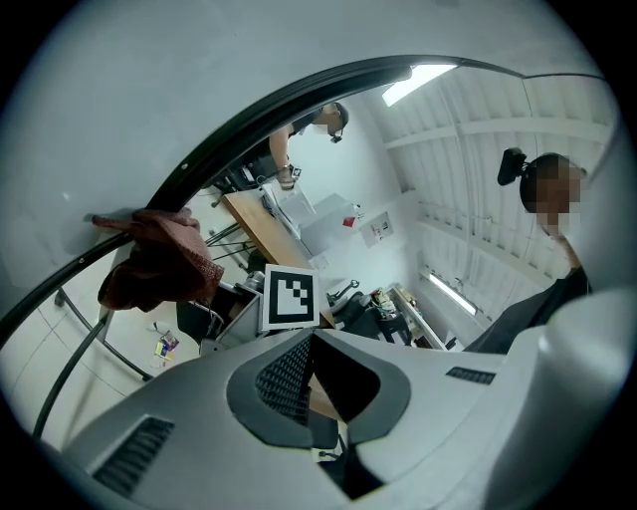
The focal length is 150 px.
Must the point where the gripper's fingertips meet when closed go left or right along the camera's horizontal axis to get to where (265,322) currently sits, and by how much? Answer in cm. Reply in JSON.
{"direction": "left", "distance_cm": 5.8}

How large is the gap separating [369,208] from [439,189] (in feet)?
3.859

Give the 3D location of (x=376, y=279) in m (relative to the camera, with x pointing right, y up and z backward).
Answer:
(1.311, -0.616, -3.071)

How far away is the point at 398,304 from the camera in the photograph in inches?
130.67

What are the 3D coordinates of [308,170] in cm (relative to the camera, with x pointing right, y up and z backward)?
(-11.7, 124.6, -218.3)

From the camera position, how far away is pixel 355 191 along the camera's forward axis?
2389 mm

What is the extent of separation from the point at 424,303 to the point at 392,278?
149.2 cm

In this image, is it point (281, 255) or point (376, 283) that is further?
point (376, 283)

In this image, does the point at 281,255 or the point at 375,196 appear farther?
the point at 375,196

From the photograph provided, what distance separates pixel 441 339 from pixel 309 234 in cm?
486.4

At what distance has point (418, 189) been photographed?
7.420 feet

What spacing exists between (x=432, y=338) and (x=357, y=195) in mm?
2949

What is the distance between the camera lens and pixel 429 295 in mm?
3098

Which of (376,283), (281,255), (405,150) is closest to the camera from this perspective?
(281,255)

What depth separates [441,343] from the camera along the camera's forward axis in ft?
6.264

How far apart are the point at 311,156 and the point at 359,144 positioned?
0.830m

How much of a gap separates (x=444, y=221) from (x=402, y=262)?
50.00 inches

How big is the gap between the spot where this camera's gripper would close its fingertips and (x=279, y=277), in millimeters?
76

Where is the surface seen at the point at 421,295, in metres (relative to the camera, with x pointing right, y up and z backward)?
(2.816, -1.189, -3.441)

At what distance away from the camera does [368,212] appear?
8.203 feet

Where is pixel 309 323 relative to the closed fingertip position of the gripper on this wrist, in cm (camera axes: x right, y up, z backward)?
(-1.6, -3.3, -5.9)

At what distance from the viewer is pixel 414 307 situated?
9.368ft

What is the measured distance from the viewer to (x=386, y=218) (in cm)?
248.3

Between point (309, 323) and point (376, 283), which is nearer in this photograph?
point (309, 323)

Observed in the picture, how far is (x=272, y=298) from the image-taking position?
0.151 metres

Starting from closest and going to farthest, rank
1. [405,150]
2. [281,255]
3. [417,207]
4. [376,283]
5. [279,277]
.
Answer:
[279,277], [281,255], [405,150], [417,207], [376,283]

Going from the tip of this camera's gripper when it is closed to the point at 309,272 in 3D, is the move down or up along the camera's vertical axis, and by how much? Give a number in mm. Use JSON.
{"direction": "up", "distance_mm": 26}
